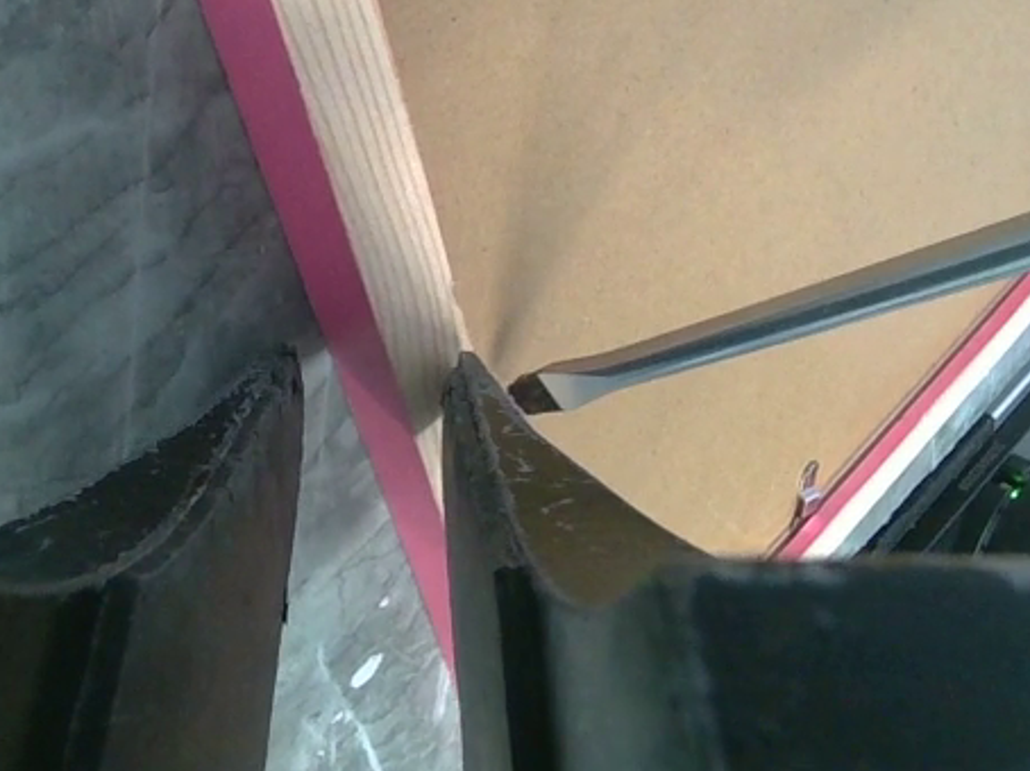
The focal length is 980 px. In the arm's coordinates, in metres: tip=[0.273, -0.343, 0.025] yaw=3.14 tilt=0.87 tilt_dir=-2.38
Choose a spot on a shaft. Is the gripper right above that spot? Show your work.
Shaft: at (858, 295)
Spot straight below the gripper: (372, 365)
Offset right in the picture ≈ 0.032 m
Offset up in the picture ≈ 0.021 m
Picture right, in the arm's axes = (cos(yaw), sin(yaw)) = (cos(3.14), sin(3.14)) = (-1.000, 0.002)
Picture up, in the arm's axes = (-sin(yaw), cos(yaw)) = (-0.002, -1.000)
Move = offset right × picture right + offset up × picture up = 0.032 × (-1.000, 0.002) + 0.021 × (-0.002, -1.000) = (-0.032, -0.021) m
Target = tip + move = (0.273, -0.343) + (-0.032, -0.021) = (0.241, -0.364) m
Distance to move = √((-0.032)² + (-0.021)²) = 0.038 m
Lined up (within 0.02 m)? 0.038 ≥ 0.02, so no
